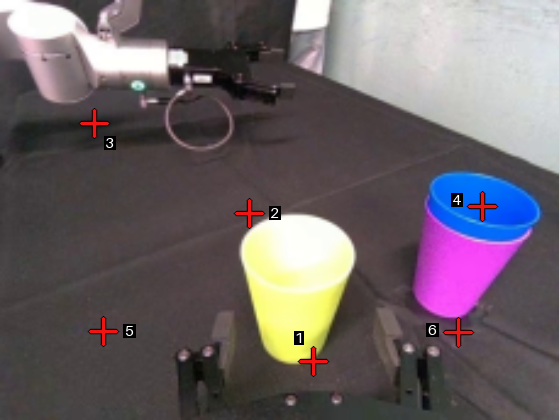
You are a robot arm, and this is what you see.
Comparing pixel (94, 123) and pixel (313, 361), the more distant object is pixel (94, 123).
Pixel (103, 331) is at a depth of 24 cm.
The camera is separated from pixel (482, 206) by 25 cm.
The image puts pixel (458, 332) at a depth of 24 cm.
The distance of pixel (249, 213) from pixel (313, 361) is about 17 cm.
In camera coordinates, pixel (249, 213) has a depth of 36 cm.
